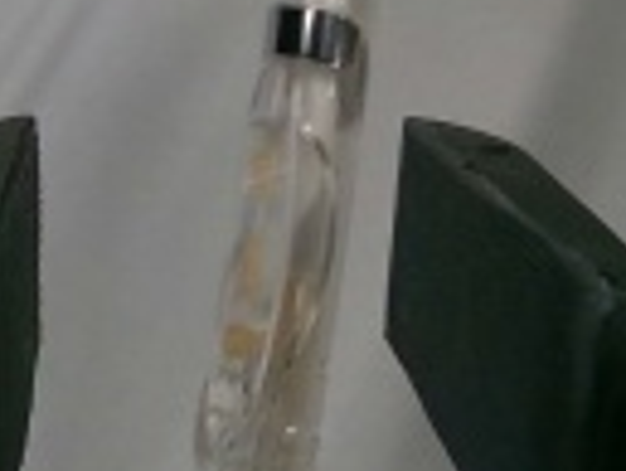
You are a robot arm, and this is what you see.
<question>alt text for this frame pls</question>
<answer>A blurry close-up of a clear, slender object with a shiny metallic band, between two dark gripper fingers over a pale surface.</answer>
<question>What's the range from the camera to the point at [114, 366], in millimetres?</question>
<answer>Approximately 189 millimetres.</answer>
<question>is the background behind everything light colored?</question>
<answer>Yes, it's a pale grey.</answer>
<question>Can you tell how far the point at [75, 182] is from the camera, in millimetres?</question>
<answer>Approximately 199 millimetres.</answer>
<question>what depth is the point at [283, 288] at
Use millimetres.</question>
<answer>Approximately 115 millimetres.</answer>
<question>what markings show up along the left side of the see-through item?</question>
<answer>yellowish-tan patches</answer>
